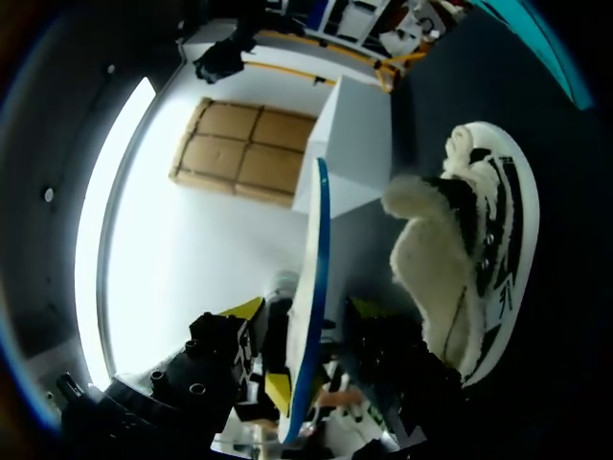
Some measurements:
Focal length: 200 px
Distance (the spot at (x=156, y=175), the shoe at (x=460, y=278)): 1.98 m
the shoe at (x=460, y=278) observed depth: 0.15 m
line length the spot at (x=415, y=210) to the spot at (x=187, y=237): 1.61 m
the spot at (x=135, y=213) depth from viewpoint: 1.30 m
